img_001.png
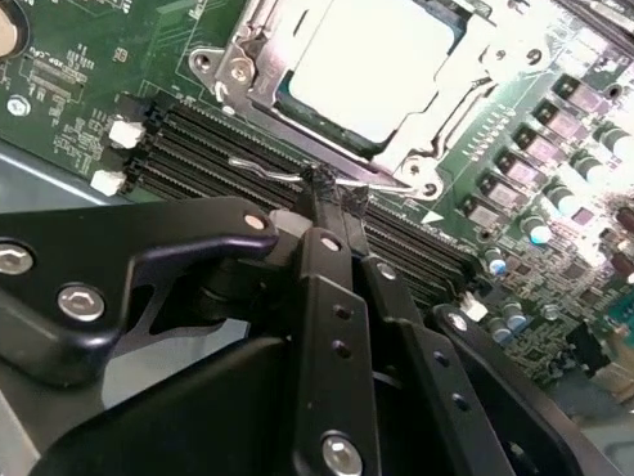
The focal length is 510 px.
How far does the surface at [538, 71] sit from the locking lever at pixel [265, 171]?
About 3.9 inches.
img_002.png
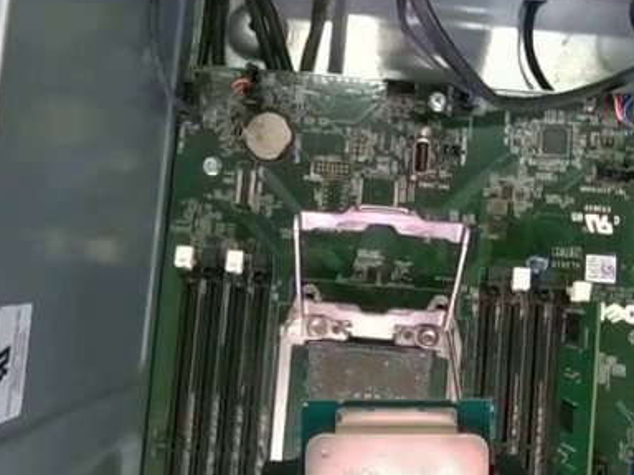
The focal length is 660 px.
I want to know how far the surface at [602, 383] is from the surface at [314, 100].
About 6.7 inches.
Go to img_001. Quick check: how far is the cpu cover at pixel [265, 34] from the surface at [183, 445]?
About 5.2 inches.
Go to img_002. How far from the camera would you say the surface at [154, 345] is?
About 11.1 inches.
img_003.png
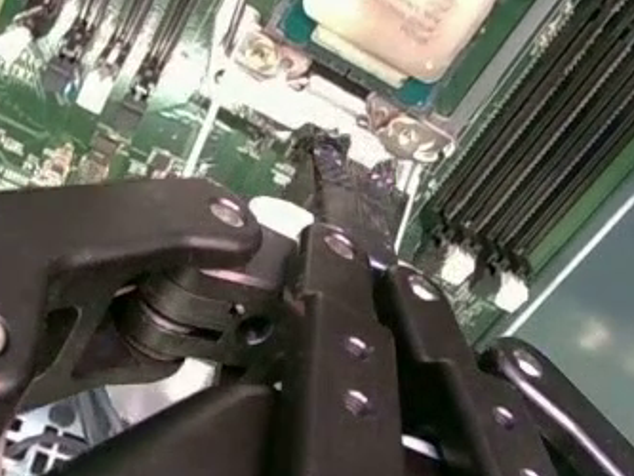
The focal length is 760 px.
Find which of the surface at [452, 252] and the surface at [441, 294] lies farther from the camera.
The surface at [452, 252].
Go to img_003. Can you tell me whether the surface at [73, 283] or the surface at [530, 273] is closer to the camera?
The surface at [73, 283].
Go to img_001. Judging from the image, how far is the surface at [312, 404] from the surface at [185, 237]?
About 1.7 inches.
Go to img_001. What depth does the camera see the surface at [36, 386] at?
About 2.6 inches.
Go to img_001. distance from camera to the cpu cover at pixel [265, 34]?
About 6.3 inches.
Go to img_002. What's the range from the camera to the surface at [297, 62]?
About 11.9 inches.
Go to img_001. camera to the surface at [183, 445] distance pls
About 2.4 inches.
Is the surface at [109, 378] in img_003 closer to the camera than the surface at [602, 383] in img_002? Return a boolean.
True
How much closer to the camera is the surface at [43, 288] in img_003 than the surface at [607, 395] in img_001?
5.5 inches.
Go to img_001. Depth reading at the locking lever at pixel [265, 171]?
About 7.5 inches.
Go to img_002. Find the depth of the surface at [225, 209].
About 11.2 inches.
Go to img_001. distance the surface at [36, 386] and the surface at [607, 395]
About 8.9 inches.
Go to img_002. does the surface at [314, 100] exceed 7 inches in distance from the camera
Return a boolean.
True
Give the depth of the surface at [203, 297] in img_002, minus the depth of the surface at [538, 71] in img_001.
4.2 inches.
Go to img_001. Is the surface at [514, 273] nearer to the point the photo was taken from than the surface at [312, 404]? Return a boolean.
False
